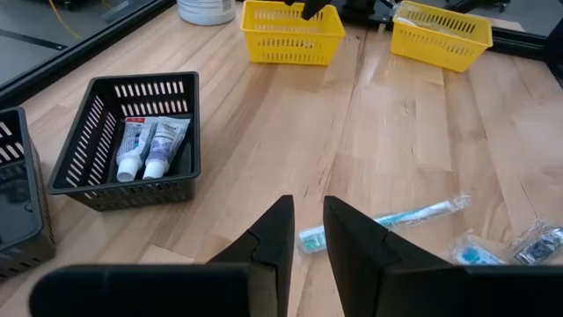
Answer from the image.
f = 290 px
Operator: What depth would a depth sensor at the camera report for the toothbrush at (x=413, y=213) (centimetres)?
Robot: 28.1 cm
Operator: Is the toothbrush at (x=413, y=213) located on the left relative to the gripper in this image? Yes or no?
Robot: No
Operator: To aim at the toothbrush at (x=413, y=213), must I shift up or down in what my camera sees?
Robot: Down
